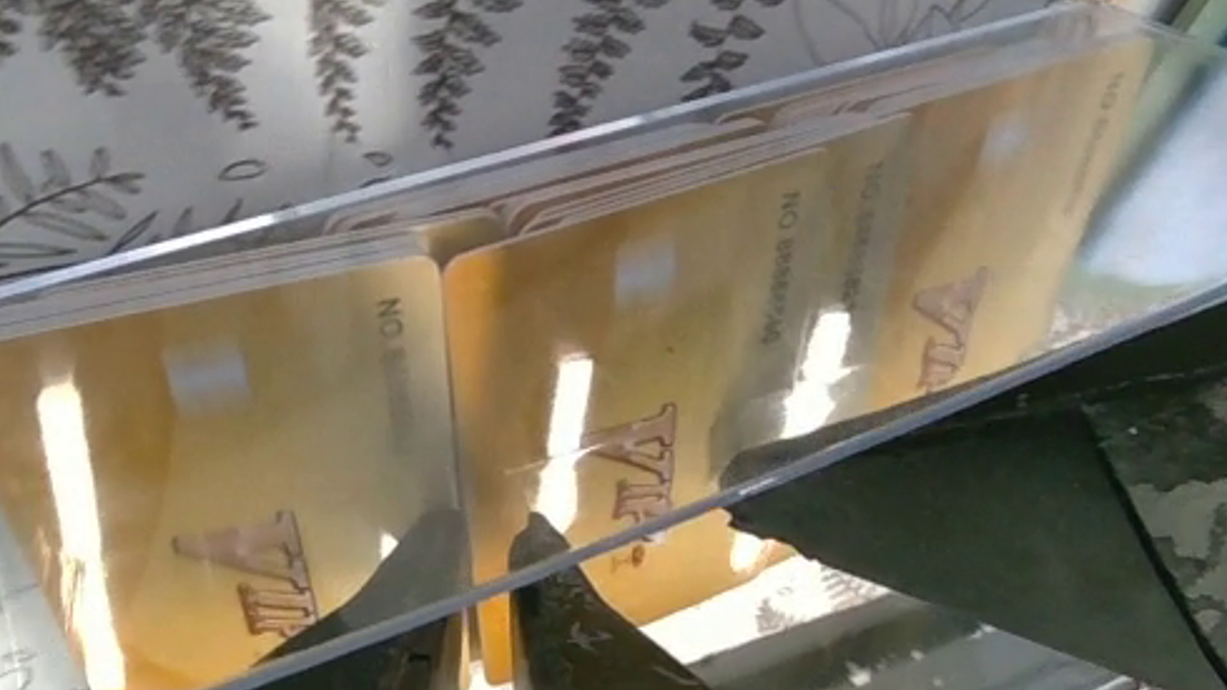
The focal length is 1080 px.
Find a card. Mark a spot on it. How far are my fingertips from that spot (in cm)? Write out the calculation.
Where the fingertips would meet: at (478, 534), depth: about 14.9 cm
Card: at (212, 437), depth: about 12.4 cm
Forward = object depth - fingertip depth = 12.4 - 14.9 = -2.5 cm
Right of the fingertips: about -3.0 cm
Down from the fingertips: about -1.4 cm
Total distance = sqrt(forward^2 + right^2 + down^2) = sqrt((-2.5)^2 + (-3.0)^2 + (-1.4)^2) = 4.1 cm
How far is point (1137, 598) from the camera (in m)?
0.140
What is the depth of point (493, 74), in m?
0.130
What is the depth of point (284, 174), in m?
0.126
